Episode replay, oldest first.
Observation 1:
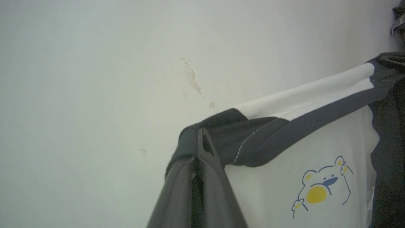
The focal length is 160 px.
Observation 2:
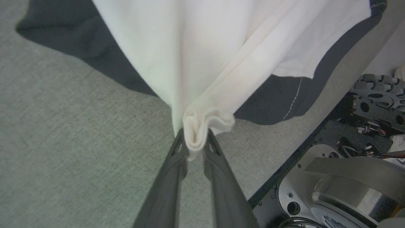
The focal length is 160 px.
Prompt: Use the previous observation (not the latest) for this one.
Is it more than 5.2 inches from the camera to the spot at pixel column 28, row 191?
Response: Yes

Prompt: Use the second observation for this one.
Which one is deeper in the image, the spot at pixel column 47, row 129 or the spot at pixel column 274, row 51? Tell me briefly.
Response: The spot at pixel column 274, row 51 is further.

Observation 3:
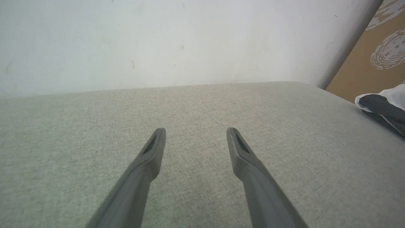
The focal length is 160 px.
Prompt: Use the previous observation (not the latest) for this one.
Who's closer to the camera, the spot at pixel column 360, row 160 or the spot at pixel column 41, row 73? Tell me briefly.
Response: The spot at pixel column 41, row 73 is in front.

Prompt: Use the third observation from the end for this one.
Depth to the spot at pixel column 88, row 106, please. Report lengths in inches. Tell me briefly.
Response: Maybe 11.3 inches.

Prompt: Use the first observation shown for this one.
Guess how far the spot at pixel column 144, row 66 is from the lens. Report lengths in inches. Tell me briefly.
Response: Somewhere near 12.1 inches.

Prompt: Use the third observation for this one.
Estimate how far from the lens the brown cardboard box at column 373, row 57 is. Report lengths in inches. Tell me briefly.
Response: I'd say 26.0 inches.

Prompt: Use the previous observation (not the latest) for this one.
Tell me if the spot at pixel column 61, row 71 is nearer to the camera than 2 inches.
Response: No

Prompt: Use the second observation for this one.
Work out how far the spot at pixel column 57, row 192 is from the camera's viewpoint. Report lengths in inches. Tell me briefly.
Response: Looks like 4.1 inches.

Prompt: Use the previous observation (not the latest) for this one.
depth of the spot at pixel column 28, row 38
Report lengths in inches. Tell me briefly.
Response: About 4.4 inches.

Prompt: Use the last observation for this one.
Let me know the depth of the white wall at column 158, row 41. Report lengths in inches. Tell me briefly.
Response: Around 14.1 inches.

